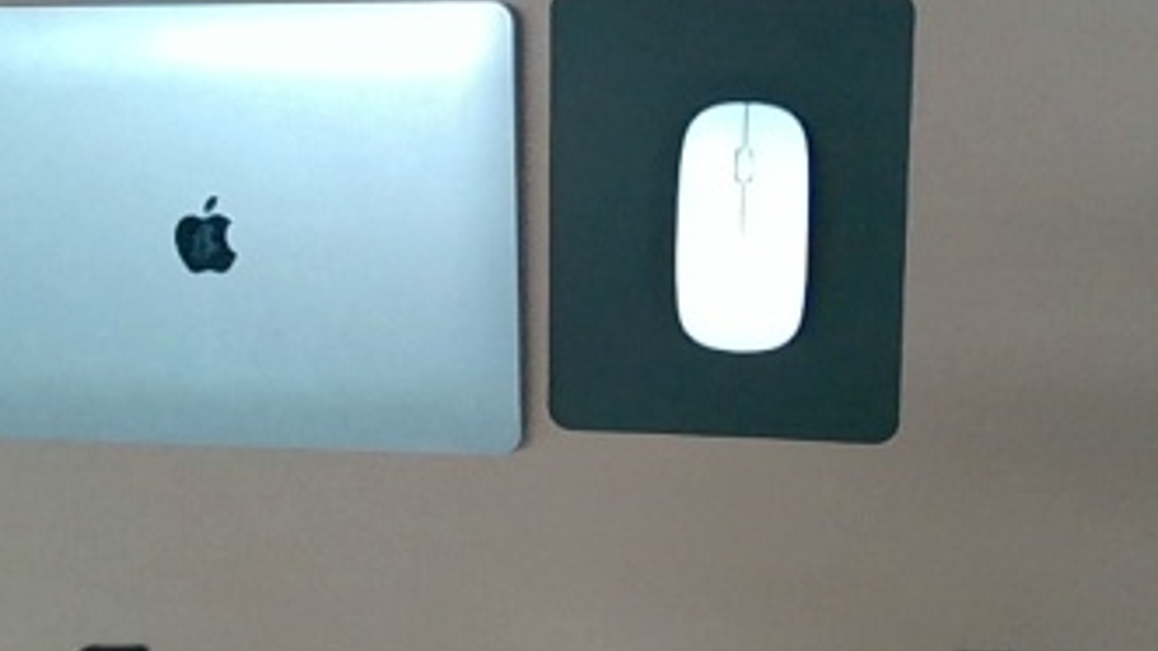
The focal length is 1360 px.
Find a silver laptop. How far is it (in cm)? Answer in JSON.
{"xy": [211, 222], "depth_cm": 64.2}
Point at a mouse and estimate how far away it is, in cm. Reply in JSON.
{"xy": [746, 169], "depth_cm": 60.6}
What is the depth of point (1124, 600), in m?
0.63
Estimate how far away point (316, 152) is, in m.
0.63
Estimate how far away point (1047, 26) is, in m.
0.60
